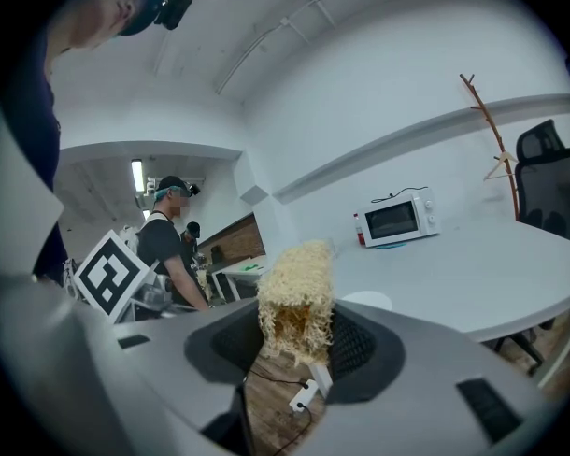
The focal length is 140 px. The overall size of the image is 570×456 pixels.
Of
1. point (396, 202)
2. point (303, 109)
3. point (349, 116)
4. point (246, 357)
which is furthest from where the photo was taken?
point (303, 109)

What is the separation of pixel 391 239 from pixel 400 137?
898 millimetres

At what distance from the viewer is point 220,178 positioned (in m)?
2.597

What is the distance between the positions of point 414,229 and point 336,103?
1236mm

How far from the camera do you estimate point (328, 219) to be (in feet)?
4.659

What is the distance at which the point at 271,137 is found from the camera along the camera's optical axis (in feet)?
5.028

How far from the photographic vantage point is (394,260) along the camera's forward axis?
493 mm

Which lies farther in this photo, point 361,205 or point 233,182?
point 233,182

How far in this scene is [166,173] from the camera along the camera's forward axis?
9.428ft

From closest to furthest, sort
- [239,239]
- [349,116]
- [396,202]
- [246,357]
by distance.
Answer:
1. [246,357]
2. [396,202]
3. [349,116]
4. [239,239]

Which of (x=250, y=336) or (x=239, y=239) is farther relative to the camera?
(x=239, y=239)

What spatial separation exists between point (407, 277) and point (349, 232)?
0.981 metres

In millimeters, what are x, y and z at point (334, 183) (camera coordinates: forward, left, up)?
(1320, -485, 444)

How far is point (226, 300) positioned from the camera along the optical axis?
198.7 cm

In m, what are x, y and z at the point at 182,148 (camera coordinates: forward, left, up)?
(1.224, 1.104, 0.855)

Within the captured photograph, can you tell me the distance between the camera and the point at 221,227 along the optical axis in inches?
112.26

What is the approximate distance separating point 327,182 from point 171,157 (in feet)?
10.977

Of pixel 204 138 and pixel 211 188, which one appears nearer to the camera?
pixel 204 138

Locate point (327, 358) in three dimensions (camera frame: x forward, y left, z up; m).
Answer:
(0.077, -0.030, -0.095)

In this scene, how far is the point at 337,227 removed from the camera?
1365 mm

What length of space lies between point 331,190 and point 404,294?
121.4cm

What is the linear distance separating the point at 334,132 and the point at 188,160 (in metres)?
3.174

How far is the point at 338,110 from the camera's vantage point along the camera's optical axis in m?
0.999
